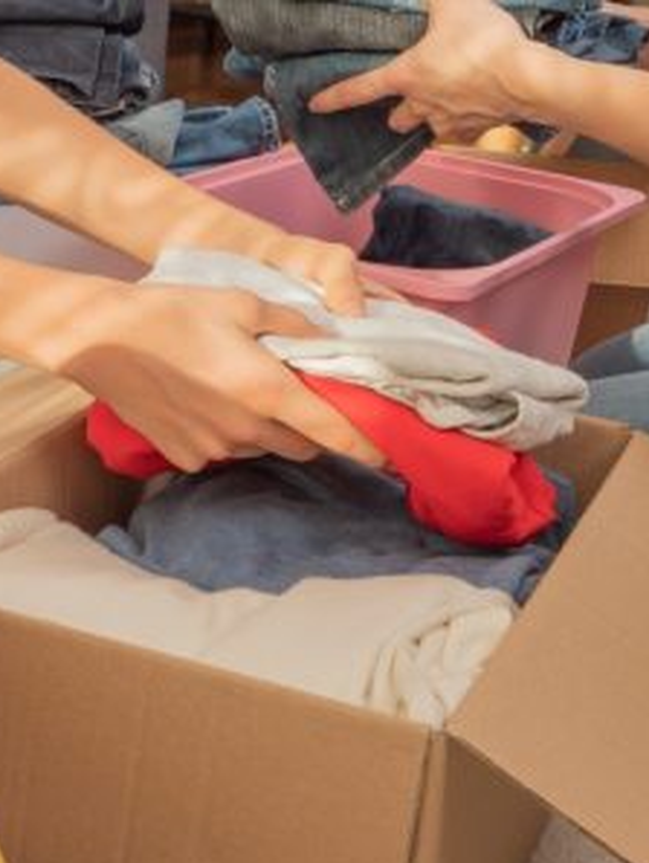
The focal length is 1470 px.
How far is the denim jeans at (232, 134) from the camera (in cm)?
158.4
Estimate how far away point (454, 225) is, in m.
1.388
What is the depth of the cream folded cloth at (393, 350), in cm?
73.5
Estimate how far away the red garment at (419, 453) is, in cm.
73.9
